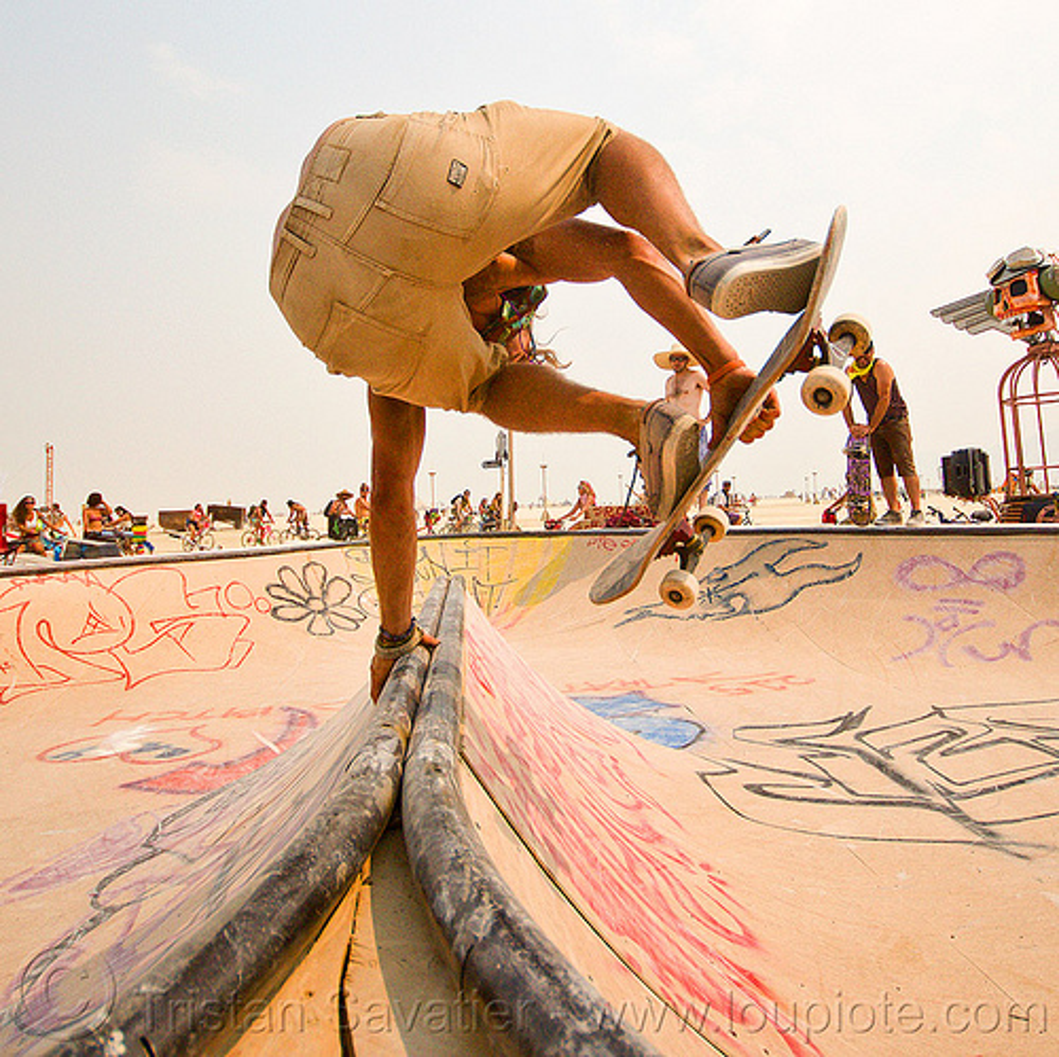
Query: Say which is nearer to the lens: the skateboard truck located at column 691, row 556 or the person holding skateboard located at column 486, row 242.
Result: The person holding skateboard, I think.
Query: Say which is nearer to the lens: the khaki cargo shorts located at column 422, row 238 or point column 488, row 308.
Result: The khaki cargo shorts located at column 422, row 238, I think.
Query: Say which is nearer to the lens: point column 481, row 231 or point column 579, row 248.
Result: Point column 481, row 231, I think.
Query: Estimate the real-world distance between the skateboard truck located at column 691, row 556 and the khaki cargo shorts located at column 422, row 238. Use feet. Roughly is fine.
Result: roughly 3 feet
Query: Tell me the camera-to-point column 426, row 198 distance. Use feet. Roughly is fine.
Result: 4 feet from the camera.
